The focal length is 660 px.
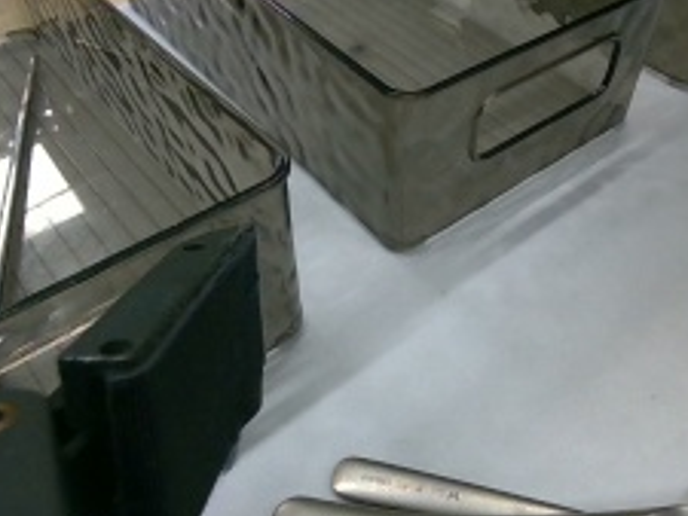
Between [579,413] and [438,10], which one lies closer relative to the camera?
[579,413]

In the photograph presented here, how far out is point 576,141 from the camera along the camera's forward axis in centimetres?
29.0

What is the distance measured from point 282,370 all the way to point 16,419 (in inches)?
6.43

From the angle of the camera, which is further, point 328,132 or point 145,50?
point 328,132

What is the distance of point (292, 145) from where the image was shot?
291 millimetres

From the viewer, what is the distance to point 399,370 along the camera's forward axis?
8.92 inches

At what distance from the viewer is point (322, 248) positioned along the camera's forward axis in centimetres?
26.4

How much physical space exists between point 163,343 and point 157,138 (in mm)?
221

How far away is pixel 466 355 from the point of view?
0.751 feet

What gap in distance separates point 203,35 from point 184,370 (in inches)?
10.74

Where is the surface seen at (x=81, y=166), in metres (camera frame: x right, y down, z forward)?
(-0.111, -0.040, 0.299)

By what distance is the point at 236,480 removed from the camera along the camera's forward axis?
0.206m

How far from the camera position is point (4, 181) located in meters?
0.294

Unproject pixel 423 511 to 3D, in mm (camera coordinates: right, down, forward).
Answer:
(23, 73, 194)

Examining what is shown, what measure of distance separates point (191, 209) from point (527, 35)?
19.7 centimetres

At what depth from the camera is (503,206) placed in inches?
10.81

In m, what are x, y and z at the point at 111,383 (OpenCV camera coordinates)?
(-0.022, 0.012, 0.068)

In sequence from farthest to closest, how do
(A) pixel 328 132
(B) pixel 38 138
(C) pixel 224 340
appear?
(B) pixel 38 138 → (A) pixel 328 132 → (C) pixel 224 340

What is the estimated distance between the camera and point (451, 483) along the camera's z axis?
0.198m

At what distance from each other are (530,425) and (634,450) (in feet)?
0.110

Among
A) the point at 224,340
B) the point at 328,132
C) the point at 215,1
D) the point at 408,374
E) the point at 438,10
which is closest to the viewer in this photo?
the point at 224,340

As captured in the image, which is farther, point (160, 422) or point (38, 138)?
point (38, 138)

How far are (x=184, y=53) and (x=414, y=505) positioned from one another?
0.258 meters
